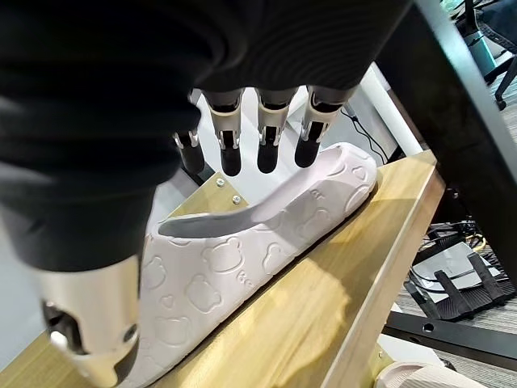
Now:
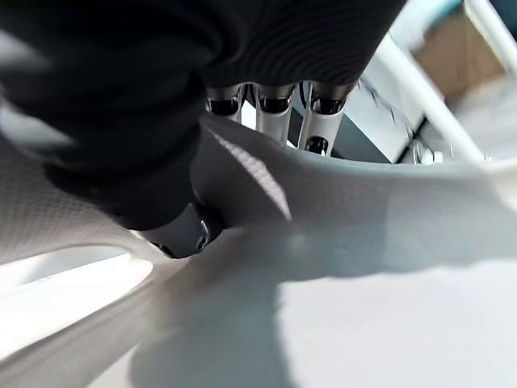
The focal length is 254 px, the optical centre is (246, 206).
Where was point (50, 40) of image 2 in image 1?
on the gripper
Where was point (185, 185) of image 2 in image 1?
on the gripper
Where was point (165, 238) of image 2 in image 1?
on the gripper
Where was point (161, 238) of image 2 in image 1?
on the gripper
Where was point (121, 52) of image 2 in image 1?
on the gripper
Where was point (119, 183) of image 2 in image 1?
on the gripper
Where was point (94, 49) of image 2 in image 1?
on the gripper
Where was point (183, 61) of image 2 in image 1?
on the gripper
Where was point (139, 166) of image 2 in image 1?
on the gripper
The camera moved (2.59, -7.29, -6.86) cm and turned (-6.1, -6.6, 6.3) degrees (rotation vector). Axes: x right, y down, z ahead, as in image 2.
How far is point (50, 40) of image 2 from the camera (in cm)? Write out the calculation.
In image 1: it moves with the camera, so can't triangulate
Depth: about 3.7 cm
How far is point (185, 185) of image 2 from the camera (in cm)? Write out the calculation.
In image 1: it moves with the camera, so can't triangulate
Depth: about 7.4 cm
